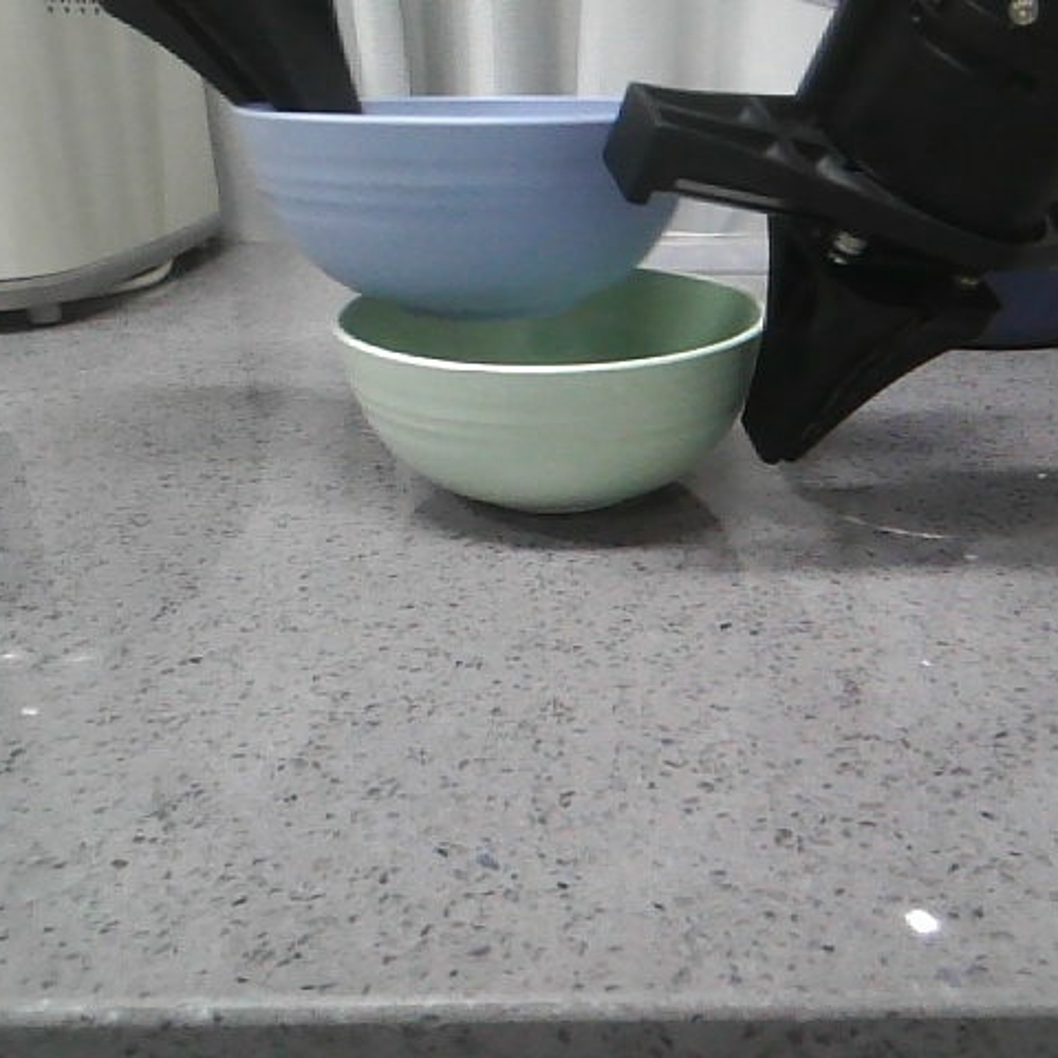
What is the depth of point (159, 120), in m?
0.60
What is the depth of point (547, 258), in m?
0.28
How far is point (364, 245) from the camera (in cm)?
28.0
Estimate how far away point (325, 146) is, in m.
0.27
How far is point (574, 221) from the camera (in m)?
0.28
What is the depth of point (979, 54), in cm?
22.4
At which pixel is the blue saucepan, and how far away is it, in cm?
(1048, 303), 48.8 cm
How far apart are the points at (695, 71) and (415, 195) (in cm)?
58.5
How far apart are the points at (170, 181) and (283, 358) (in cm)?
17.9
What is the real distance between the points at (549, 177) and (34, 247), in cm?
35.5
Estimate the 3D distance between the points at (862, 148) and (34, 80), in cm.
42.3
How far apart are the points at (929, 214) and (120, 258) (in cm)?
46.3
